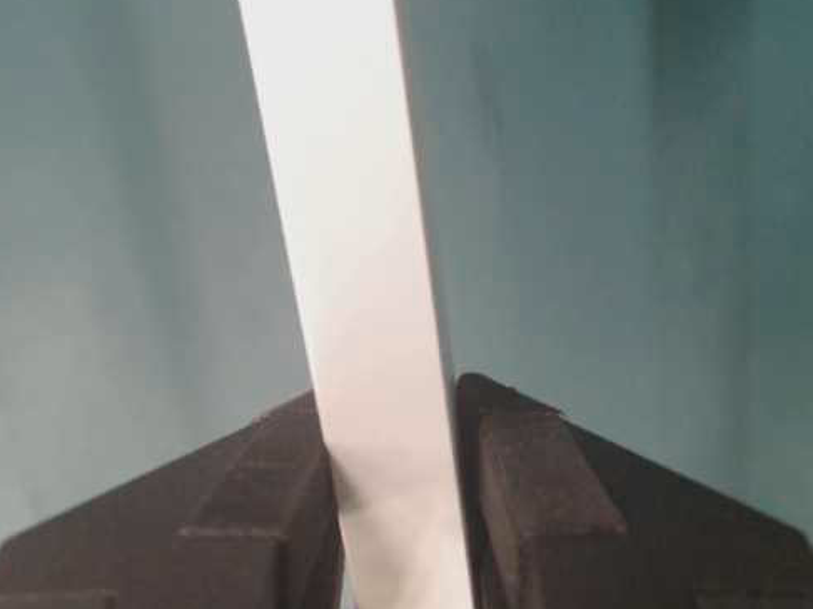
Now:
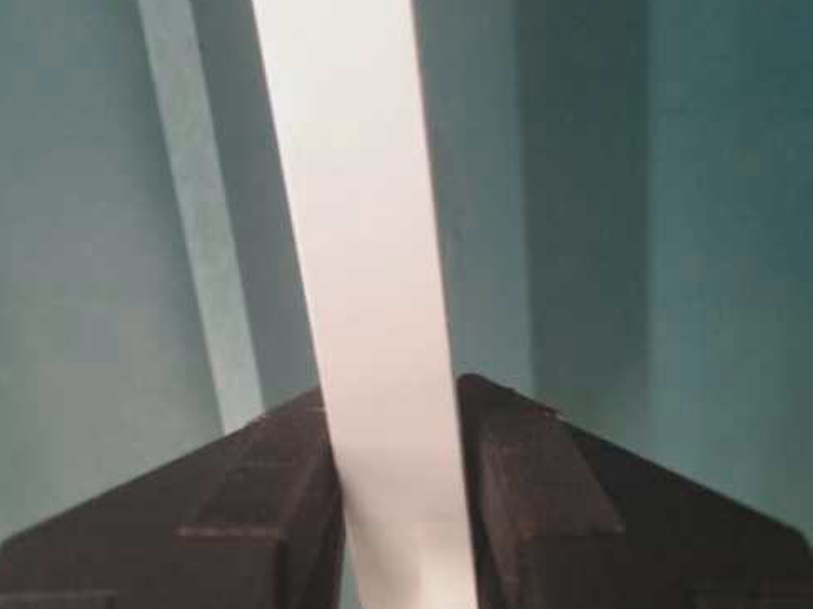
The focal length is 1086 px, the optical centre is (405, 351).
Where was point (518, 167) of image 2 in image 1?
[539, 74]
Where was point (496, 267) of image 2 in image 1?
[525, 148]
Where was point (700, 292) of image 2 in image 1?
[673, 166]
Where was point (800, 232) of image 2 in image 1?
[745, 120]
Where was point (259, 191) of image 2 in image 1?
hidden
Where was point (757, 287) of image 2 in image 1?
[715, 162]
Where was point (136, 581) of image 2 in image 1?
on the gripper
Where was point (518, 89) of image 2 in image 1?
[539, 16]
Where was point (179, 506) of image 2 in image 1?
on the gripper
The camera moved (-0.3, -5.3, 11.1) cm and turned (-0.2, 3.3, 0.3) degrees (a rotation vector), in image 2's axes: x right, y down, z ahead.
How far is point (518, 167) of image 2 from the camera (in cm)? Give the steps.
Same point in image 1: (539, 74)
Lens distortion: small
Corrected for the turn = (539, 74) rotated by (0.2, -3.3, -0.3) degrees = (475, 71)
Disparity in y = 71 − 167 = -96 px
Pixels from centre = 71 − 351 = -280 px
Depth = (focal length × move down − pixels from centre × move ahead) / disparity = (1086 × (-5.3) − (-280) × 11.1) / (-96) = (-5755.8 − (-3108)) / (-96) = -2647.8 / (-96) = 27.6 cm
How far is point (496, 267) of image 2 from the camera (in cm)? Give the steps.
Same point in image 1: (525, 148)
Lens distortion: small
Corrected for the turn = (525, 148) rotated by (0.2, -3.3, -0.3) degrees = (461, 145)
Disparity in y = 145 − 267 = -122 px
Pixels from centre = 145 − 351 = -206 px
Depth = (focal length × move down − pixels from centre × move ahead) / disparity = (1086 × (-5.3) − (-206) × 11.1) / (-122) = (-5755.8 − (-2286.6)) / (-122) = -3469.2 / (-122) = 28.4 cm
